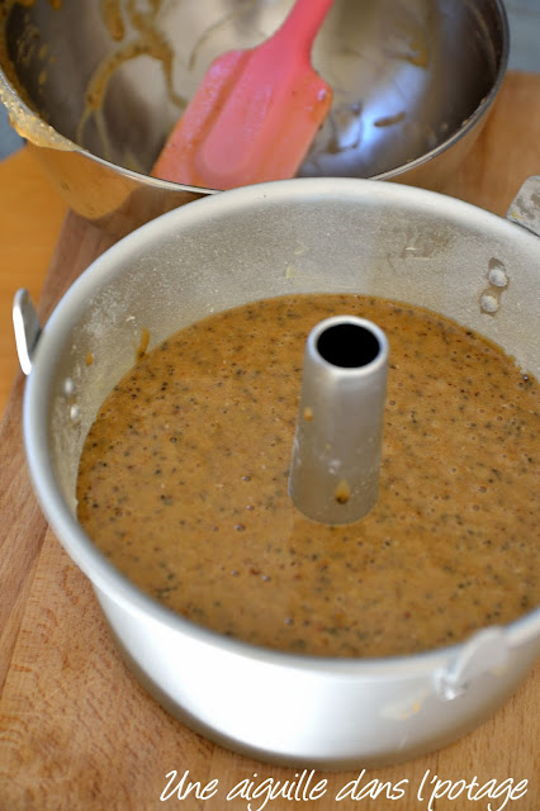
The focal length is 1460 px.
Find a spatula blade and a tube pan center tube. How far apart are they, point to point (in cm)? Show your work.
Spatula blade: at (247, 121), depth ≈ 74.3 cm
Tube pan center tube: at (340, 420), depth ≈ 49.9 cm
Difference in the image plane ≈ 15.4 cm
Depth difference = 74.3 - 49.9 = 24.4 cm
Distance = √(difference in the image plane² + depth difference²) = √(15.4² + 24.4²) = 28.9 cm
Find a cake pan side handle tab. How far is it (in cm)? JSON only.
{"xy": [25, 328], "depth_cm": 51.6}
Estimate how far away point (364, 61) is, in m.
0.776
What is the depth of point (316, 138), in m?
0.758
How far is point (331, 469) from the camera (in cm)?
52.0
